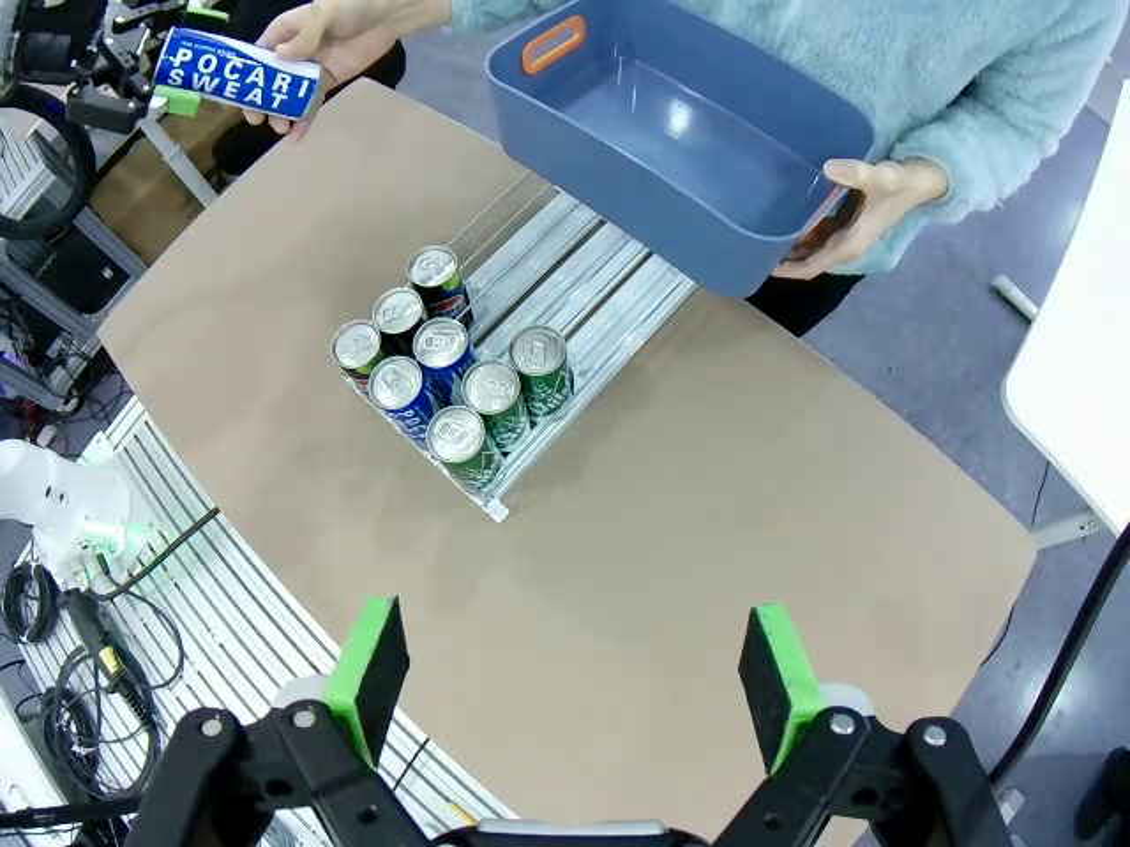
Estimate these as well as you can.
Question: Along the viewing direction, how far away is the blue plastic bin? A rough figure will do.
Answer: 53 centimetres

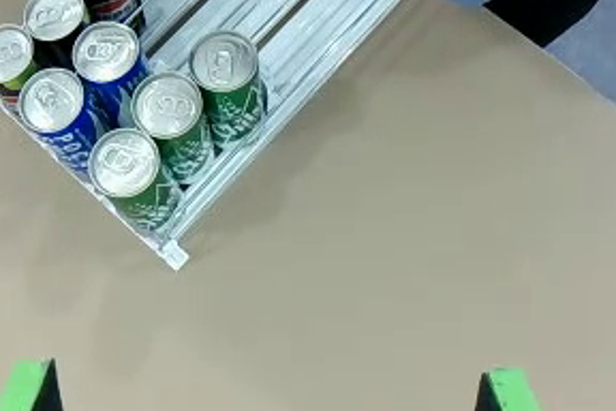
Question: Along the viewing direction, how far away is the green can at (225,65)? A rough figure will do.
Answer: 56 centimetres

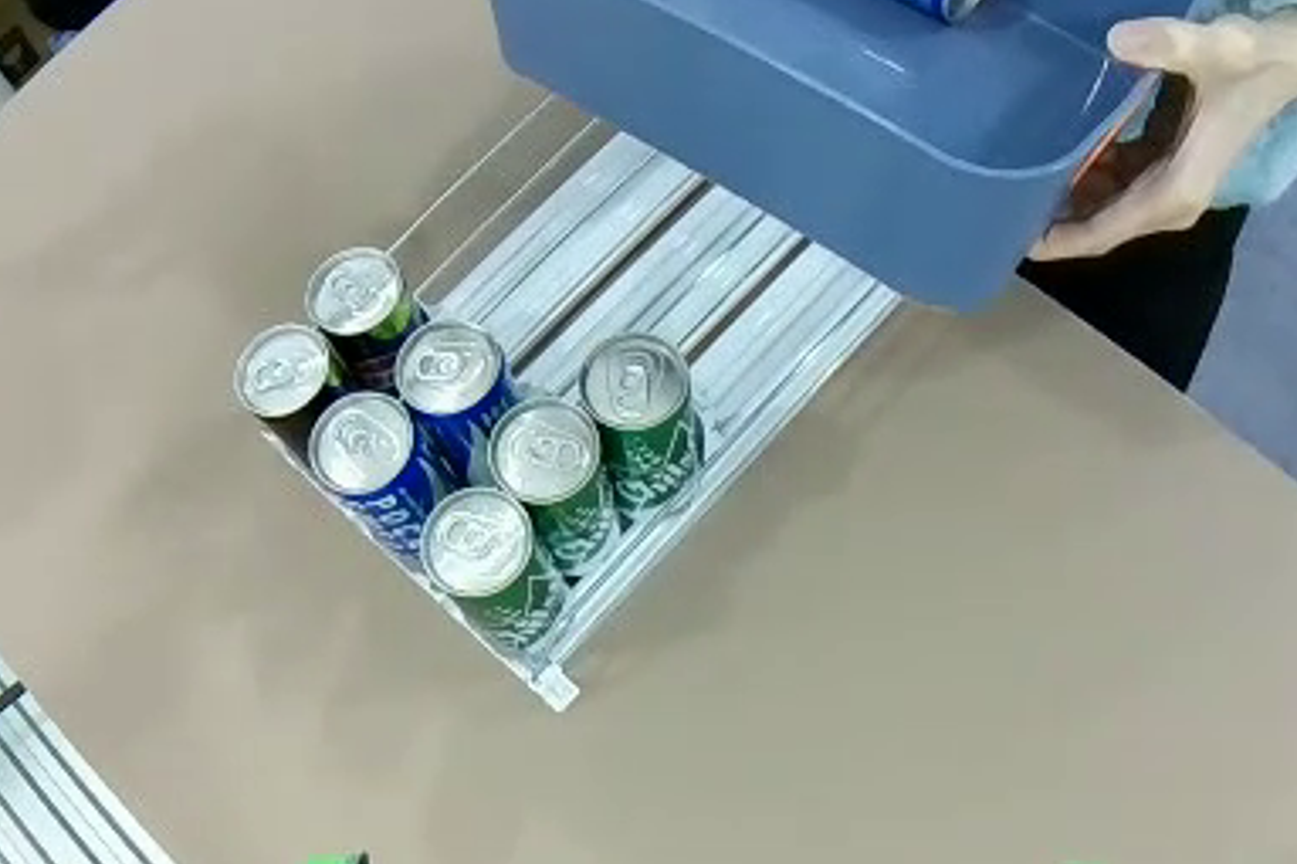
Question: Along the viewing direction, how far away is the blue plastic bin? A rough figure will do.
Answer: 44 centimetres

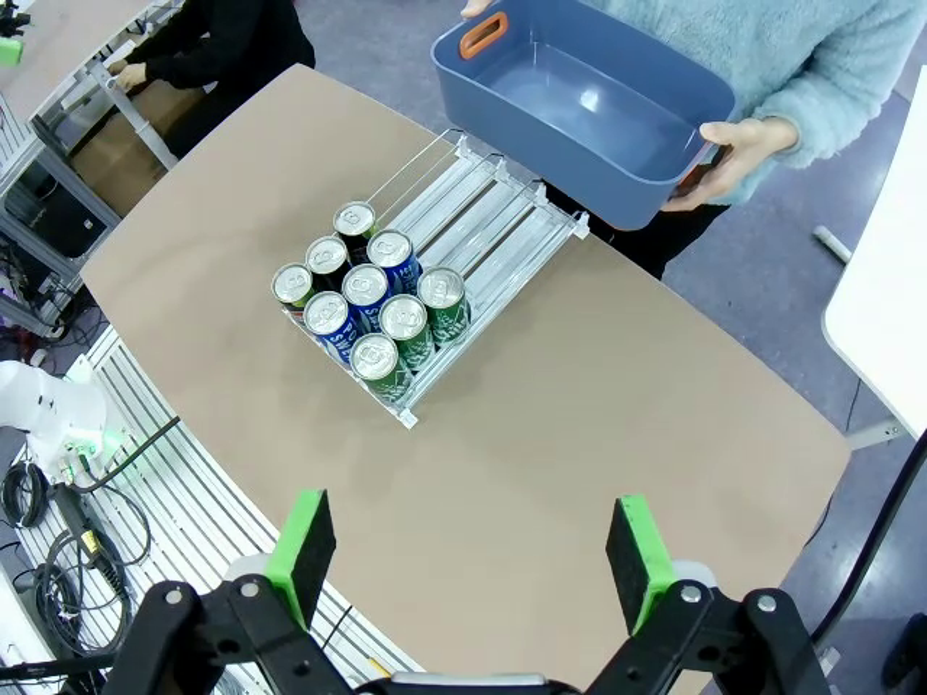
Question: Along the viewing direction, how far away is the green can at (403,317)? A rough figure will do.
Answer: 55 centimetres

